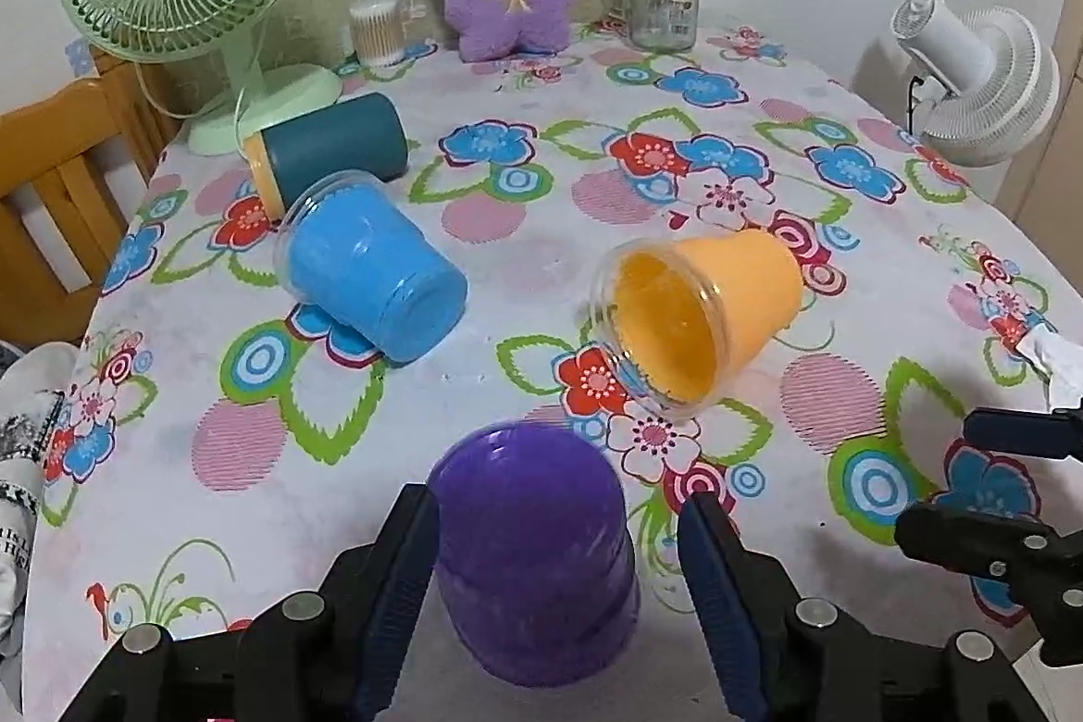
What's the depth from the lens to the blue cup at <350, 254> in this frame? Around 248 millimeters.
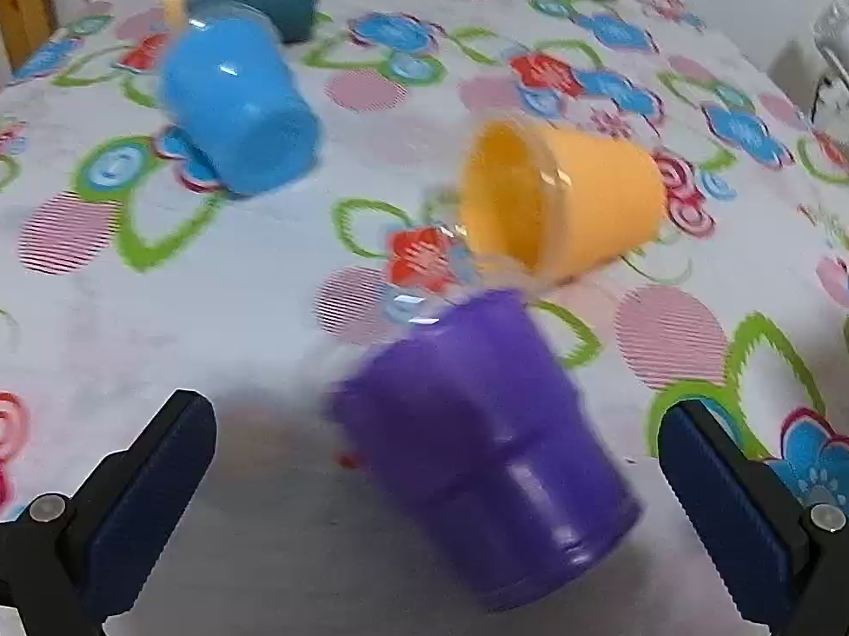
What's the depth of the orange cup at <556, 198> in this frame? Around 178 millimeters.
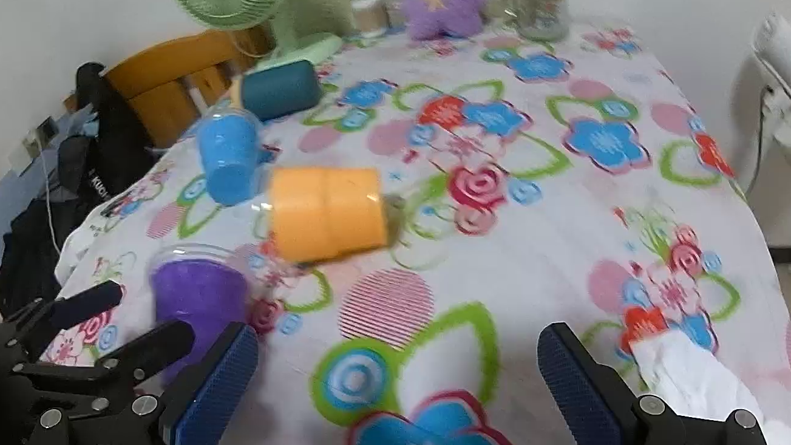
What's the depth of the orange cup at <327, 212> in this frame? Around 228 millimeters.
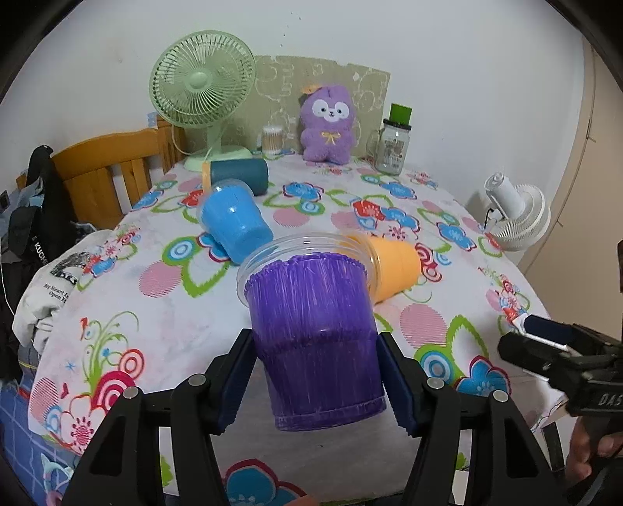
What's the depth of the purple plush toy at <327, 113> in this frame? Around 490 millimeters.
